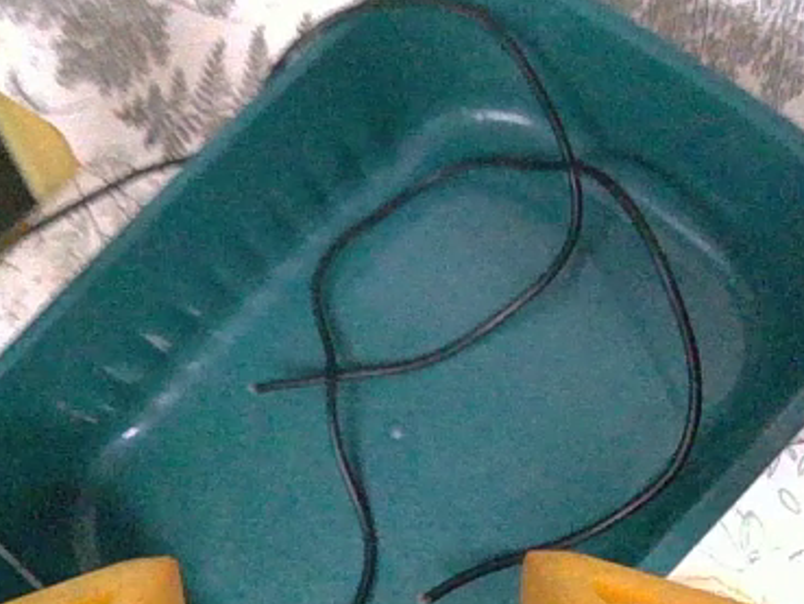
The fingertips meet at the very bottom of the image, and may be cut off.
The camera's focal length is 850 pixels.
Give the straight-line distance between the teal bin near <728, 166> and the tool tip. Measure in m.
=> Roughly 0.172 metres
